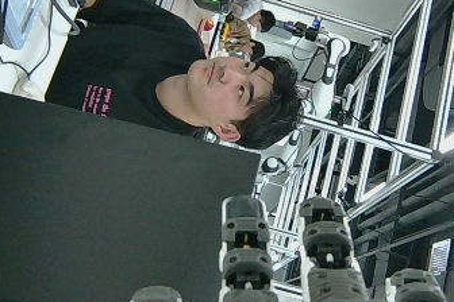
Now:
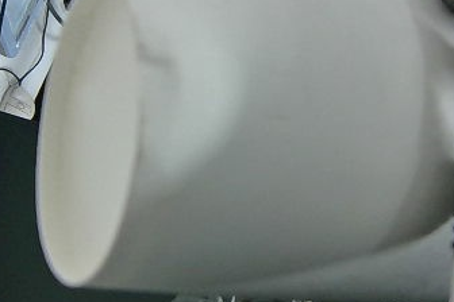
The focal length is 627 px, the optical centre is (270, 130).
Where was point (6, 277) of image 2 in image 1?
[20, 247]
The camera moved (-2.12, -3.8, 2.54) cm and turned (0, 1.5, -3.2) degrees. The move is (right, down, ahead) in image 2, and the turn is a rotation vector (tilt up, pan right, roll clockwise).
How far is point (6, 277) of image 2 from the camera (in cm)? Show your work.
Match in image 1: (20, 247)
Lens distortion: small
With the camera's turn undone = (20, 247) rotated by (0, -1.5, 3.2) degrees = (-5, 234)
Disparity in y = 234 − 277 = -43 px
Pixels from centre = 234 − 130 = 104 px
Depth = (focal length × move down − pixels from centre × move ahead) / disparity = (627 × (-3.8) − 104 × 2.54) / (-43) = (-2382.6 − 264.16) / (-43) = -2646.76 / (-43) = 61.6 cm
